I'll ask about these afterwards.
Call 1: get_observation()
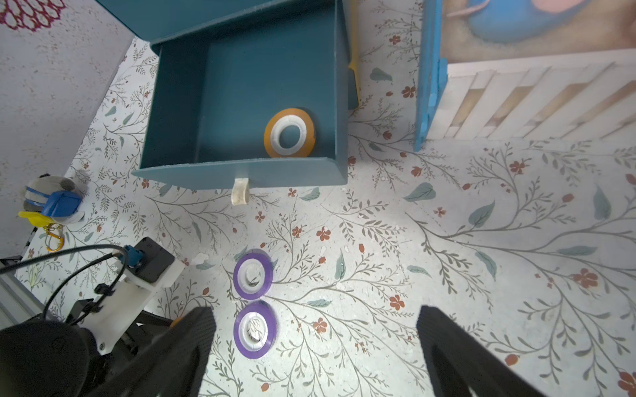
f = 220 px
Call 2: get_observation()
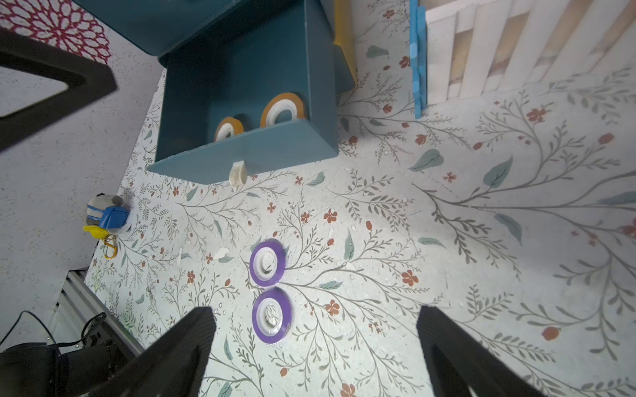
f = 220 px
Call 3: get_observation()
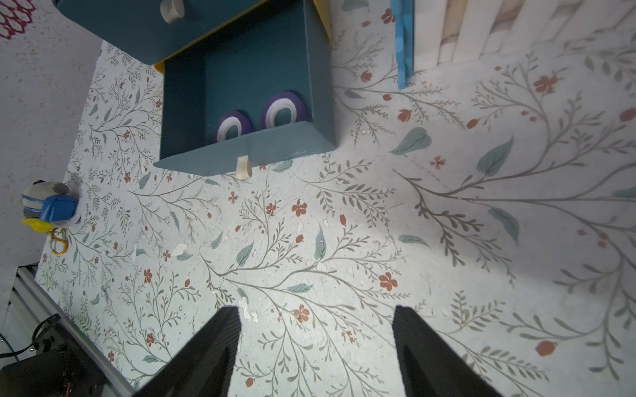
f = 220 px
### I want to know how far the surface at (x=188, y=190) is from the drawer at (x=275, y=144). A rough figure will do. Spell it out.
eighteen centimetres

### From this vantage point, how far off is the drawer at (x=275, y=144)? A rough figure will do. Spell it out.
twenty centimetres

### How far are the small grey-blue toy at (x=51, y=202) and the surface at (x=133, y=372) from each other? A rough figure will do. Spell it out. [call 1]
fifty-three centimetres

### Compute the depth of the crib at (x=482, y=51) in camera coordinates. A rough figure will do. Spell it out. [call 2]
eighteen centimetres

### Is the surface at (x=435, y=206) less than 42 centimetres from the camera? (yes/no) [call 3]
yes

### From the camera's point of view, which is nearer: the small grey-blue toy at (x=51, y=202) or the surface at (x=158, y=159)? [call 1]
the surface at (x=158, y=159)

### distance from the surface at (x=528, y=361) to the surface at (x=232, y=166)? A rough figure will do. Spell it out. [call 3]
thirty centimetres

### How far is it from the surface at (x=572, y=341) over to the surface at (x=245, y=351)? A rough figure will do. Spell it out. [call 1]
thirty-two centimetres

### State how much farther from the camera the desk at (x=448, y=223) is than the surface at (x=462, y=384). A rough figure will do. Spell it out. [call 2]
fourteen centimetres

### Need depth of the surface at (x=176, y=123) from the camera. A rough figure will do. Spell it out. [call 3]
twenty-six centimetres

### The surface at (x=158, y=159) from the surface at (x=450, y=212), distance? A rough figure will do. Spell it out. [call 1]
thirty-one centimetres

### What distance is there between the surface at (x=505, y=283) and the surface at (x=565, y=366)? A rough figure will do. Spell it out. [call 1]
seven centimetres

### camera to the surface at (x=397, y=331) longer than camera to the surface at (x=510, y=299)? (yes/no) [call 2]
yes

